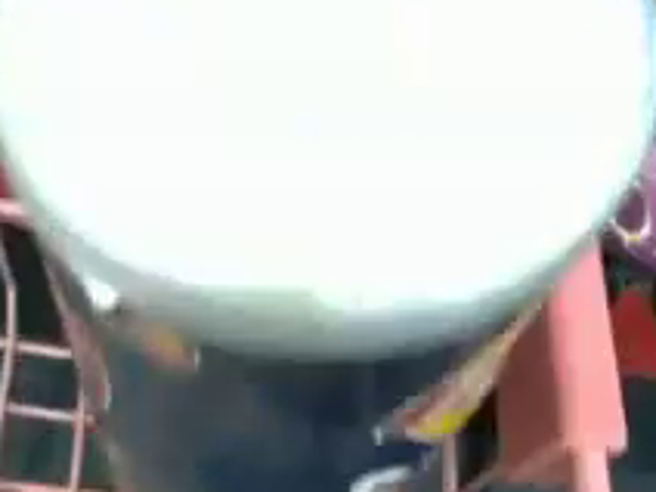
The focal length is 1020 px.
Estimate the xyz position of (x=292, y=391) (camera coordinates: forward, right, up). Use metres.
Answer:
(0.106, -0.004, -0.016)

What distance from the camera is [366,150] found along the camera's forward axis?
0.342 ft

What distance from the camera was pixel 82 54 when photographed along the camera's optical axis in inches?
4.16

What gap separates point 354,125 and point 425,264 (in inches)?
0.65

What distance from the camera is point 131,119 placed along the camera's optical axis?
103 mm

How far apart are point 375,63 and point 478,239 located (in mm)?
22

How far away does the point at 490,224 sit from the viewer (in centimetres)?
10.3

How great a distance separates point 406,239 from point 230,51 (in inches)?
1.09

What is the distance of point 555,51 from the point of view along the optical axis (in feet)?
0.370

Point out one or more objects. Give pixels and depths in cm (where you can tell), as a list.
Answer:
- can (270, 484)
- white lid (323, 51): 10.9 cm

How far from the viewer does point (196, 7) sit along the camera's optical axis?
4.30 inches

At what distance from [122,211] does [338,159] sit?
0.022m

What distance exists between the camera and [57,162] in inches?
3.93

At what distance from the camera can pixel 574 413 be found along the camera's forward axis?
0.666ft

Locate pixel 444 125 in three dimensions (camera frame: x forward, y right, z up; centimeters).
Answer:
(10.7, 1.1, 1.2)
